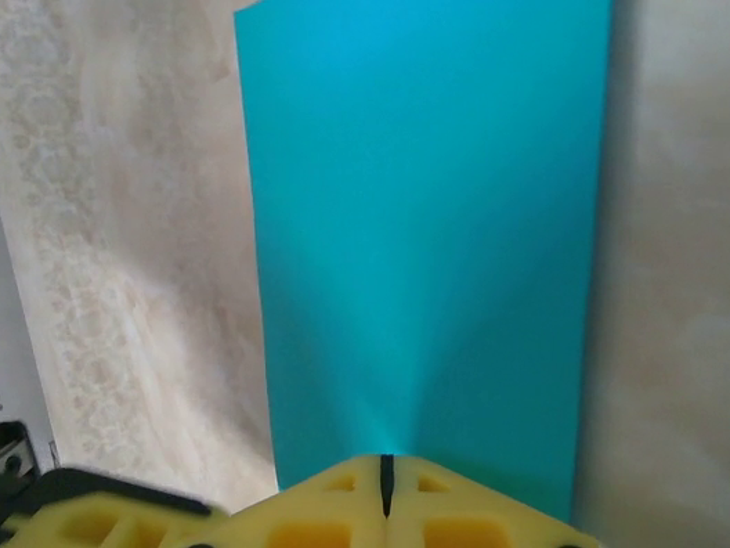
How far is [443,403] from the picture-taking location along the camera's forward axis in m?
0.107

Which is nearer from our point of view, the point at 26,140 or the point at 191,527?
the point at 191,527

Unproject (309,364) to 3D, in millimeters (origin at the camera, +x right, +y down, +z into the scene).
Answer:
(-15, 24, 144)

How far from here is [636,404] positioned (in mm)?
76

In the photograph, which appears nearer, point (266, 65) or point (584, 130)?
point (584, 130)

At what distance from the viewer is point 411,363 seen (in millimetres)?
112

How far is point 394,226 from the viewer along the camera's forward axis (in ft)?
0.352

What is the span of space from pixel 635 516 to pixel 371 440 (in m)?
0.063

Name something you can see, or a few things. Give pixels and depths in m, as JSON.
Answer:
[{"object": "sheet", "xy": [429, 219], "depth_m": 0.100}]

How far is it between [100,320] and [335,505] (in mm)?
278

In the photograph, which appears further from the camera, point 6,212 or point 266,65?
point 6,212

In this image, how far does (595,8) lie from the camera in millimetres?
67

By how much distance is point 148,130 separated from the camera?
0.193 m

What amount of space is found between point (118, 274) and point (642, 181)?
246 mm

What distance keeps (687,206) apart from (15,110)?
40.9 cm

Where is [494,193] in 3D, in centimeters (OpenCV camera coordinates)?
(2.1, -1.3, 8.7)

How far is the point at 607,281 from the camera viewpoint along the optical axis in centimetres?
7.5

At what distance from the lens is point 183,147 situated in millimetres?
173
